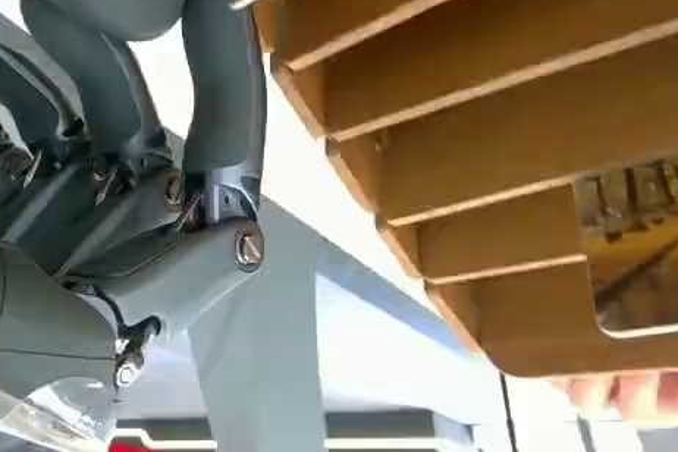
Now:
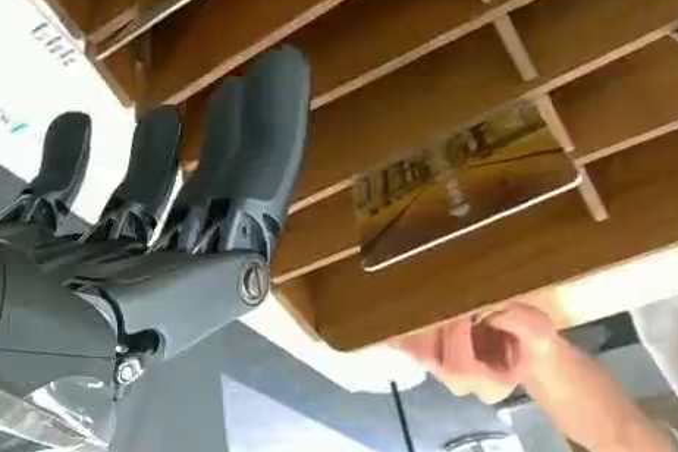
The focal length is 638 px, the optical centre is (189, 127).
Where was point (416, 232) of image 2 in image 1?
out of view
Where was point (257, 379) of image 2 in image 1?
[348, 277]
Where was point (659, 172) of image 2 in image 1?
out of view
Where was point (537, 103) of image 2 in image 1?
out of view
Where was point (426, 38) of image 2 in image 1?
out of view
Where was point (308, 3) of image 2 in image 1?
out of view
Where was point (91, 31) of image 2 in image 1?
out of view
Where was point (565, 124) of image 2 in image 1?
out of view
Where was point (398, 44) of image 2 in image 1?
out of view
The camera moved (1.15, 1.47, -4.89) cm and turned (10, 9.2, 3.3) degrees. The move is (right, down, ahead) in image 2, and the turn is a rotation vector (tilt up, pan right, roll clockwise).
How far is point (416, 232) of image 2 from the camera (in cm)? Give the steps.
Same point in image 1: out of view, so can't triangulate
Estimated depth ≈ 15.6 cm
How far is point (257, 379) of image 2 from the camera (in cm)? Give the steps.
Same point in image 1: (348, 277)
Lens distortion: small
Without the rotation = (348, 277) rotated by (-10, -9.2, -3.3) degrees = (260, 388)
Disparity in y = 388 - 379 = 9 px, too small to triangulate
Estimated depth ≈ 260.2 cm
